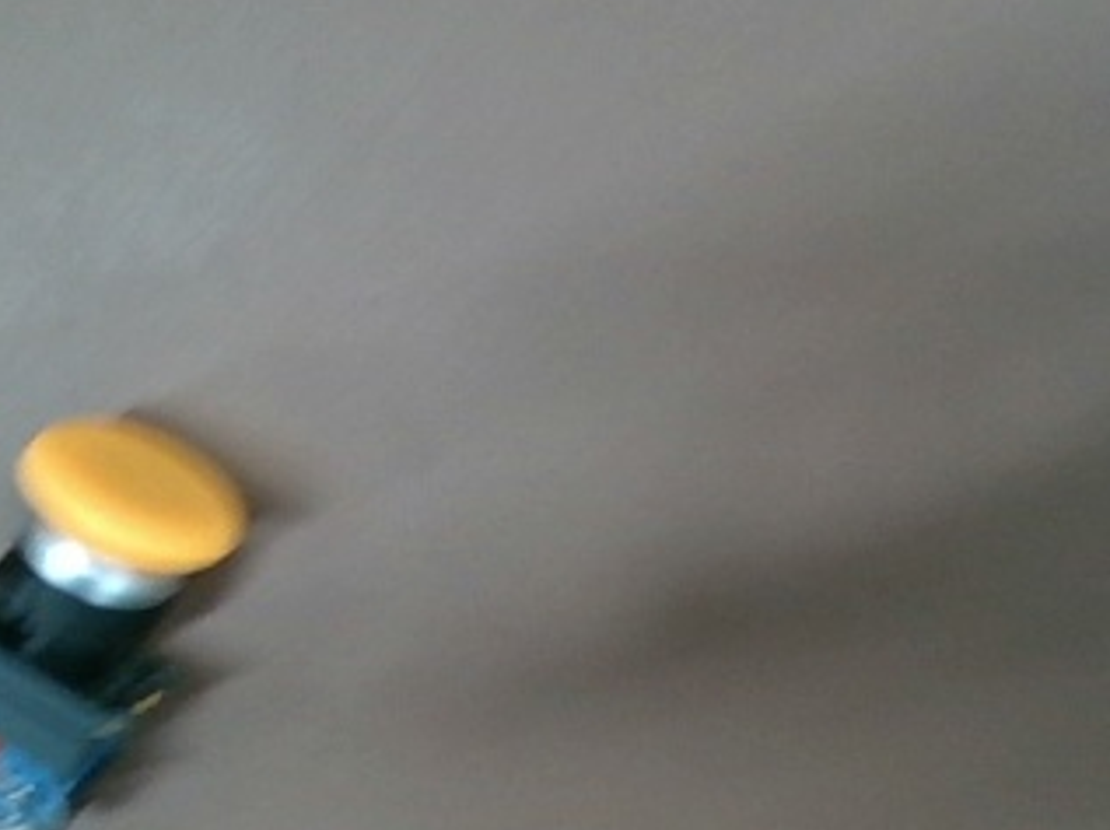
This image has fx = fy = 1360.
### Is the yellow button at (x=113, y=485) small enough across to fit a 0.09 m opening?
yes

